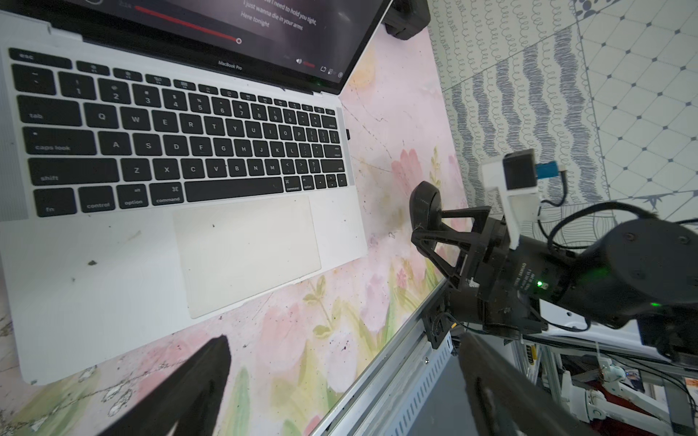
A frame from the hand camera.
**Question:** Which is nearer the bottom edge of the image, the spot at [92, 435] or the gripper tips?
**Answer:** The spot at [92, 435].

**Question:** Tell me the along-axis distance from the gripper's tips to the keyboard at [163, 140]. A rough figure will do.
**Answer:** 14 cm.

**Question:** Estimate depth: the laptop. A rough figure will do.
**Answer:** 20 cm.

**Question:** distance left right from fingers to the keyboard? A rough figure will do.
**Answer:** Left 15 cm.

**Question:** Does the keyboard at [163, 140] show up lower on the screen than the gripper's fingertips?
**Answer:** No.

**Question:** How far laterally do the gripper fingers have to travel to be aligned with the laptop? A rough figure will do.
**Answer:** Left 14 cm.

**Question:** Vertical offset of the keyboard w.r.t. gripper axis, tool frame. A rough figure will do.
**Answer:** Up 5 cm.

